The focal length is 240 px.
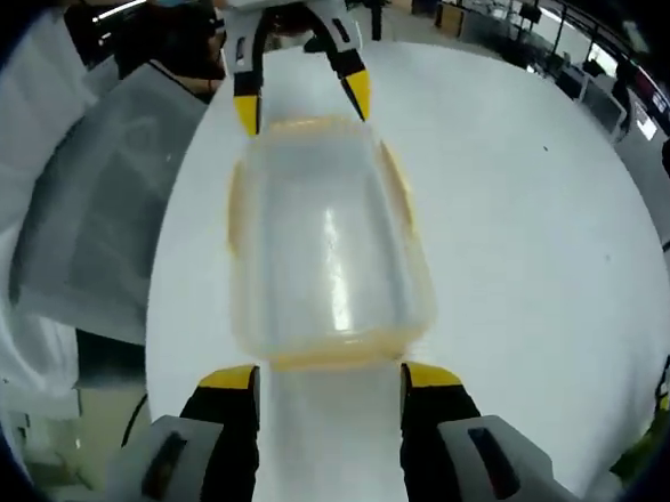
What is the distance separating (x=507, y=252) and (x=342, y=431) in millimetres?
221

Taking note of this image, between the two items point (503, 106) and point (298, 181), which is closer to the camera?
point (298, 181)

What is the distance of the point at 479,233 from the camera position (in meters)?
0.208

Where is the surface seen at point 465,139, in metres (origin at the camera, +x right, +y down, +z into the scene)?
(0.178, -0.151, 0.269)

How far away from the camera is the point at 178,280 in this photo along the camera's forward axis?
206mm

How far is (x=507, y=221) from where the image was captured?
212mm

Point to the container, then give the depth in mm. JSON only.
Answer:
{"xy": [324, 250], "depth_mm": 191}

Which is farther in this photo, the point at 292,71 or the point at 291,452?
the point at 292,71

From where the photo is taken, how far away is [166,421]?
0.045 m

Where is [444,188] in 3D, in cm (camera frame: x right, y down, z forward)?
(11.7, -6.6, 23.3)

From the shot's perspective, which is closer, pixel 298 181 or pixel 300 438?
pixel 300 438

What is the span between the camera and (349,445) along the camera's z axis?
14.0 cm

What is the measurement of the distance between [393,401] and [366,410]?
2.1 centimetres

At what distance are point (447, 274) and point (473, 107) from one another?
32.2 centimetres

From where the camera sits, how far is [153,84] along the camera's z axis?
0.250m

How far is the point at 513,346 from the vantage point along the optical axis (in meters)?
0.160

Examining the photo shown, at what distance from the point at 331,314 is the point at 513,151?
0.342 meters

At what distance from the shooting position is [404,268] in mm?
185
